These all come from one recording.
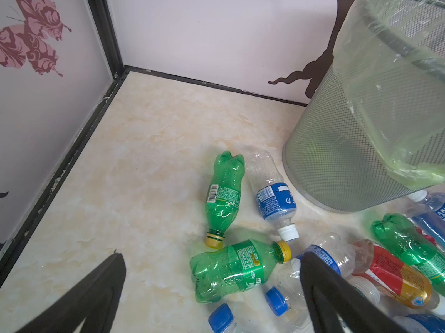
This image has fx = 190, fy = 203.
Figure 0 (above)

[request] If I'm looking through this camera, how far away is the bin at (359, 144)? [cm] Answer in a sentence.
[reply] That's 27.7 cm.
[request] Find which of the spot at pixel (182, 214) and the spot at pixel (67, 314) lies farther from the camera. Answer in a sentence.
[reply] That would be the spot at pixel (182, 214).
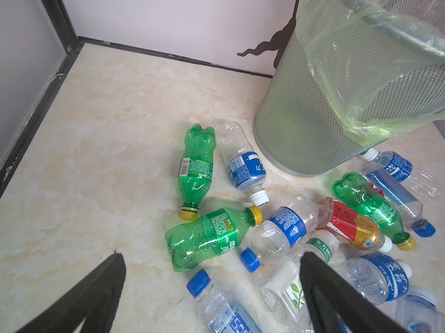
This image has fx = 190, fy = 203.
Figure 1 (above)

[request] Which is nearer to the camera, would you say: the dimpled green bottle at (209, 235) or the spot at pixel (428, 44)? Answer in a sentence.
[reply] The nearer one is the spot at pixel (428, 44).
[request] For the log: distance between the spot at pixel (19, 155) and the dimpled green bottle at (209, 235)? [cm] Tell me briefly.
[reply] Around 36.0 cm.
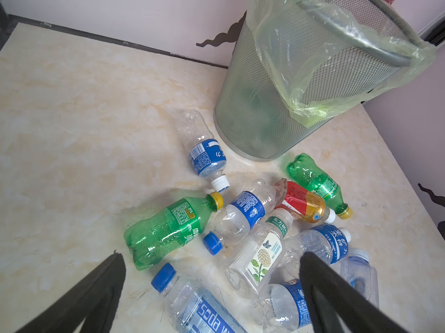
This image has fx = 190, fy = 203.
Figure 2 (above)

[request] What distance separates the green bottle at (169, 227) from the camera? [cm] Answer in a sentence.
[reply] That's 26.6 cm.
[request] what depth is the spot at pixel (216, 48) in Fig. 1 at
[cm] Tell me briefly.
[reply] Roughly 52.5 cm from the viewpoint.
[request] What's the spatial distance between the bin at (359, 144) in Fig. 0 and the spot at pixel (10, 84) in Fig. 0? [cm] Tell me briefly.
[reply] Roughly 54.0 cm in a straight line.
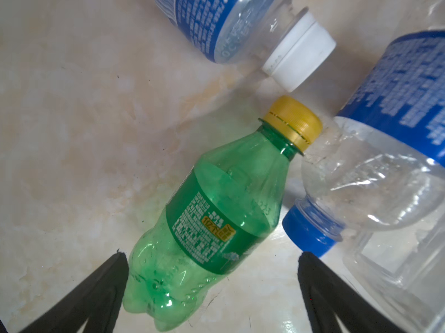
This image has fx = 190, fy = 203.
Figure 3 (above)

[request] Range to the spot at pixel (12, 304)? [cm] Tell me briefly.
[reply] 22.3 cm or so.
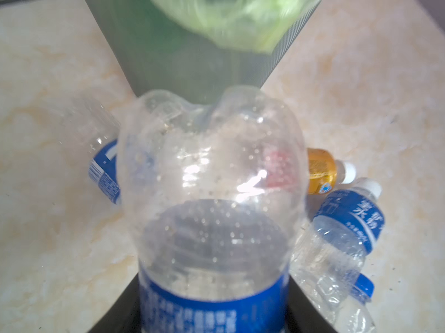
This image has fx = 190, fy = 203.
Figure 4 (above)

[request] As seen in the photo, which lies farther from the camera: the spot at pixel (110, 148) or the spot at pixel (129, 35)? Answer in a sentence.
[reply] The spot at pixel (110, 148) sits farther back.
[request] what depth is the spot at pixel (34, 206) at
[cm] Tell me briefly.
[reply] Roughly 21.2 cm.
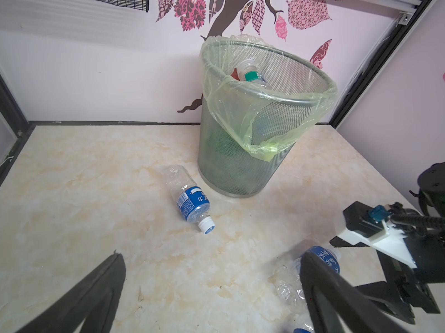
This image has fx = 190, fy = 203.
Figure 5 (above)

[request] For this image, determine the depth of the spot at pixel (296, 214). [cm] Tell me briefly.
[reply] About 50.5 cm.
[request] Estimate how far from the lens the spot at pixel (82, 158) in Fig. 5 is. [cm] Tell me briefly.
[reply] 46.2 cm or so.
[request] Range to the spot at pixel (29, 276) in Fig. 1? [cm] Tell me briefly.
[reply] About 24.6 cm.
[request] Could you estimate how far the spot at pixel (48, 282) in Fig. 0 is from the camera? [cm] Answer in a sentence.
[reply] I'd say 26.4 cm.
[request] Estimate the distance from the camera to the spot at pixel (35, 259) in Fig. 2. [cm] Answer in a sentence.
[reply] It's about 23.9 cm away.
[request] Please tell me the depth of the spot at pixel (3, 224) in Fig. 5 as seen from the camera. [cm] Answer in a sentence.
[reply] I'd estimate 33.1 cm.
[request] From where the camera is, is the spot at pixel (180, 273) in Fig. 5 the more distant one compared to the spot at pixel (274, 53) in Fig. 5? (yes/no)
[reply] no
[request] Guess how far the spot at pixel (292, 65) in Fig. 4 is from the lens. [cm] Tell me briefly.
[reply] Close to 33.4 cm.
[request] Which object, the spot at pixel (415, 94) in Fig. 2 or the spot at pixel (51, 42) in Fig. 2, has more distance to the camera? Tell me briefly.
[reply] Looks like the spot at pixel (415, 94) in Fig. 2.
